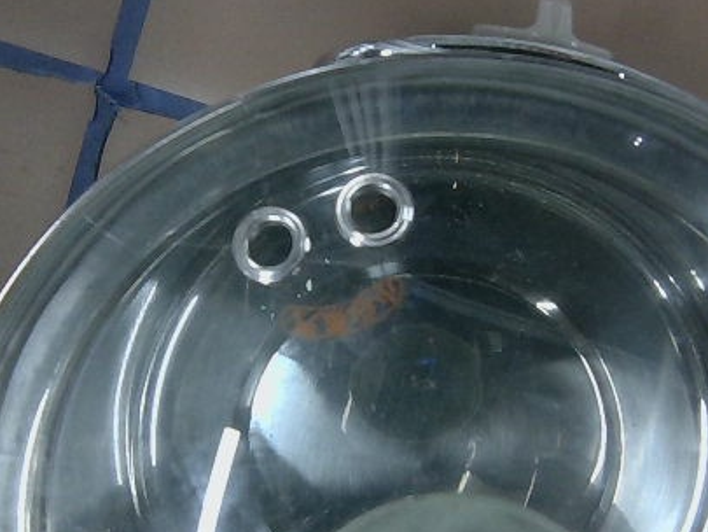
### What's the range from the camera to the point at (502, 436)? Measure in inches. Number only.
9.8

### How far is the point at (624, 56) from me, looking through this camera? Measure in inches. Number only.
12.0

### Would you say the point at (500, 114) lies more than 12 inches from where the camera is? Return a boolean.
false

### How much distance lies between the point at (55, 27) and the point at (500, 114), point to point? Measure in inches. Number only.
8.1

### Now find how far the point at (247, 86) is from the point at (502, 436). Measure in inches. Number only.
6.4

